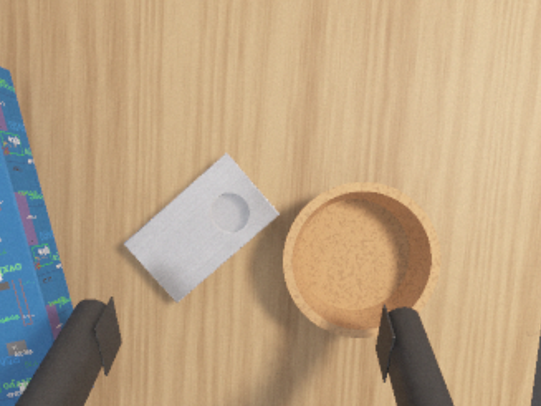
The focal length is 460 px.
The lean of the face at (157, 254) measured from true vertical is 90 deg.
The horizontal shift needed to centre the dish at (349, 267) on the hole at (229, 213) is 6.2 centimetres.
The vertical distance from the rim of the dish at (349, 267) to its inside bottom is 2.2 centimetres.
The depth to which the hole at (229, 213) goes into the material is 0.8 centimetres.
